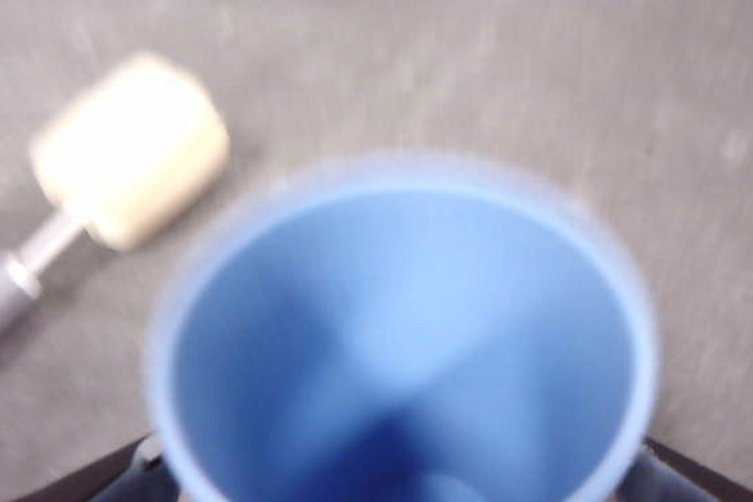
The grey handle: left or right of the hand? Left
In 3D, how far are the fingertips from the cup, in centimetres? 2.9 centimetres
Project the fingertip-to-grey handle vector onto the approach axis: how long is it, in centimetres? 11.0 centimetres
